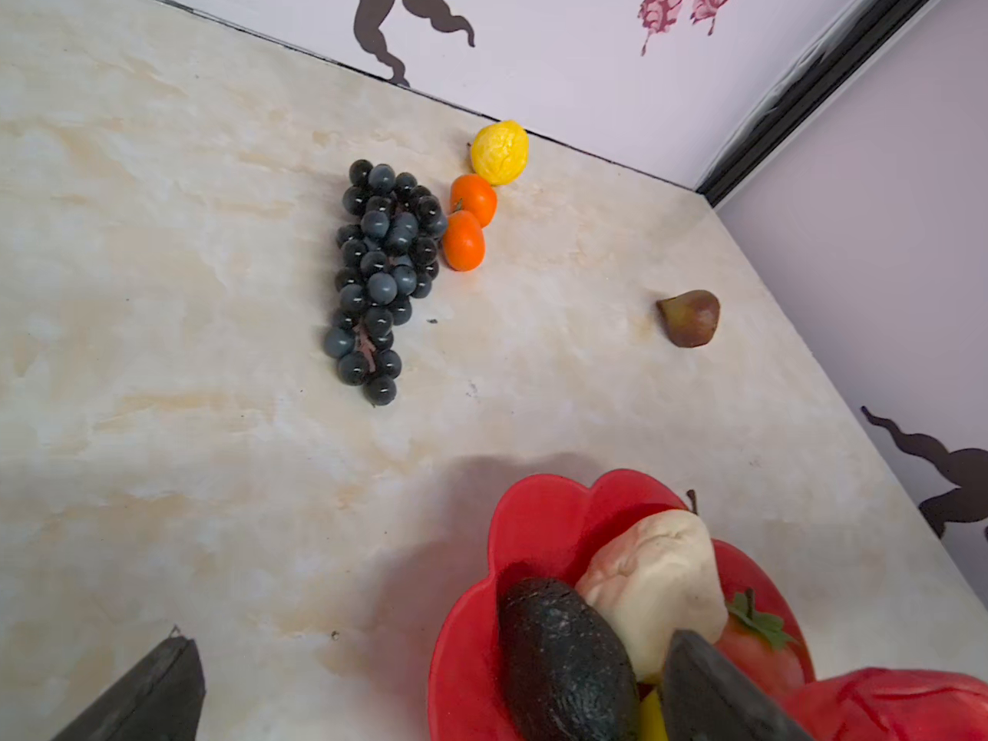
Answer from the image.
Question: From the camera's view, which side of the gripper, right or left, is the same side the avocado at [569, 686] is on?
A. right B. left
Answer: A. right

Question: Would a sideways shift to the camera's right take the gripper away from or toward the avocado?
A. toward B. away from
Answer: A. toward

